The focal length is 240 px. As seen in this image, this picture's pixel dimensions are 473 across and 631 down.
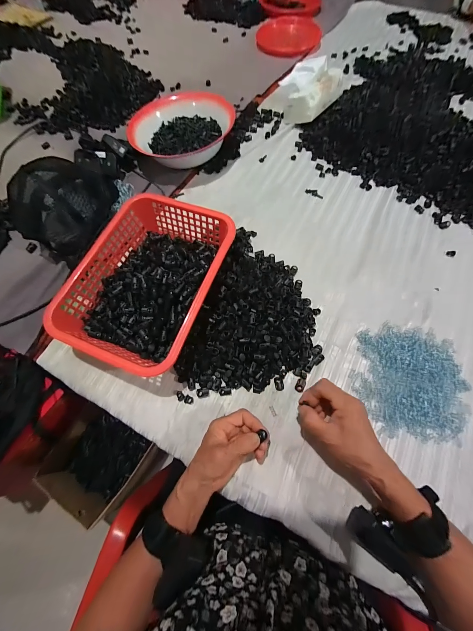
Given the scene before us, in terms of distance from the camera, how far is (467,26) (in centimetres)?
87.2

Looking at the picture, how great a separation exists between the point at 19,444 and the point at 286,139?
99.1cm

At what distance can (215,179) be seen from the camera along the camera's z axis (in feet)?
1.923

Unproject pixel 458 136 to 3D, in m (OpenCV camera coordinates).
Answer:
(0.486, -0.392, 0.530)

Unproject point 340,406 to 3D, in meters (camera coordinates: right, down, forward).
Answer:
(0.128, 0.112, 0.295)

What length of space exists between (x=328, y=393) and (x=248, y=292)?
20.2cm

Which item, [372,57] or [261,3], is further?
[261,3]

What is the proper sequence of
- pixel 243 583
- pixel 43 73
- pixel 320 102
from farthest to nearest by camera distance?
pixel 43 73 > pixel 320 102 > pixel 243 583

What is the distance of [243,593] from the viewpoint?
0.788 feet

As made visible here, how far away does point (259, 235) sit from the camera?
0.515 m

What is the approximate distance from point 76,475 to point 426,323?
3.255 ft

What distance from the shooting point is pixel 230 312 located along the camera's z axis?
1.358 feet

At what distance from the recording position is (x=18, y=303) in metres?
0.454

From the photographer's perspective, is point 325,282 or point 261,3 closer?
point 325,282

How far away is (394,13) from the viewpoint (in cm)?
92.8

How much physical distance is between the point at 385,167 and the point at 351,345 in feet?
1.486

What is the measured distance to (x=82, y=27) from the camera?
94.0 cm

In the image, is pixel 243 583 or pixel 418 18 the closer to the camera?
pixel 243 583

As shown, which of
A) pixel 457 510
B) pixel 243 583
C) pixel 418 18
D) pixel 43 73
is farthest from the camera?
pixel 418 18

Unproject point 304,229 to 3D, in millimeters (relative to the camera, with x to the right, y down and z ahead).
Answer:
(148, -188, 526)

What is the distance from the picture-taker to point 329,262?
49.3cm

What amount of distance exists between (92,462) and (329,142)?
1087 mm

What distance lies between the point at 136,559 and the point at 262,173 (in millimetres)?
746
